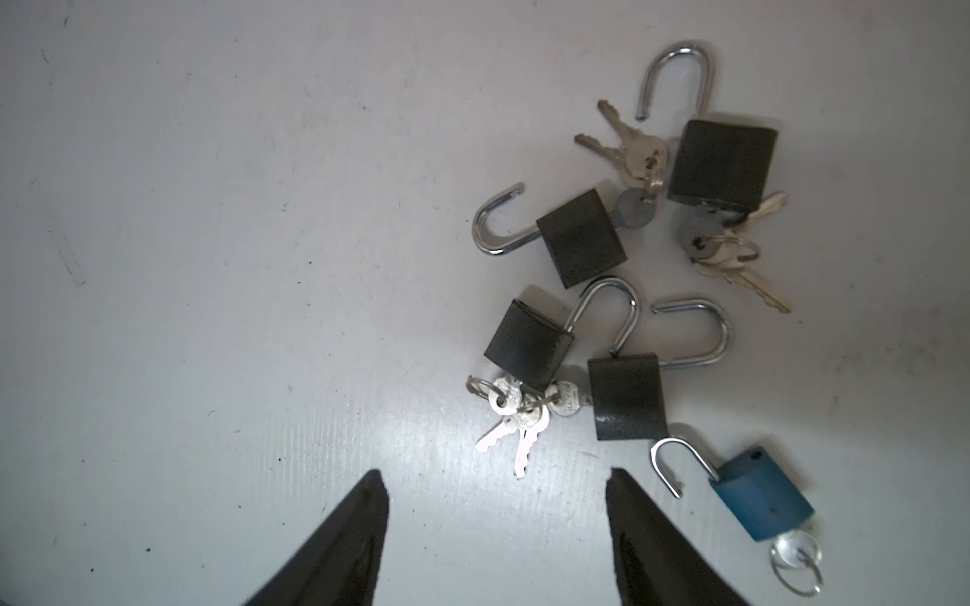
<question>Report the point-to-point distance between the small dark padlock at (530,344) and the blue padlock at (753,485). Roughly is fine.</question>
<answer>about 4 inches</answer>
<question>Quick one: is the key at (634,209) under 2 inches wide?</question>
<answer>yes</answer>
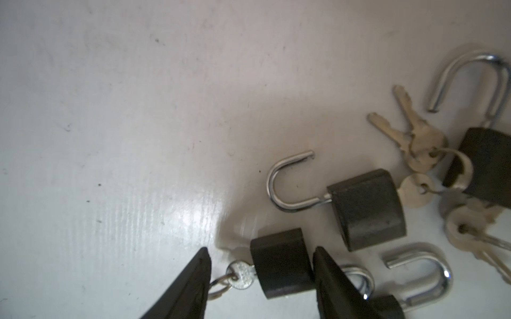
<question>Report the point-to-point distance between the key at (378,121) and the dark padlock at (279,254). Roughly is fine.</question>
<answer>about 3 inches</answer>
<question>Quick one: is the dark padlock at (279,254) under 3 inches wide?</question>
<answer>yes</answer>
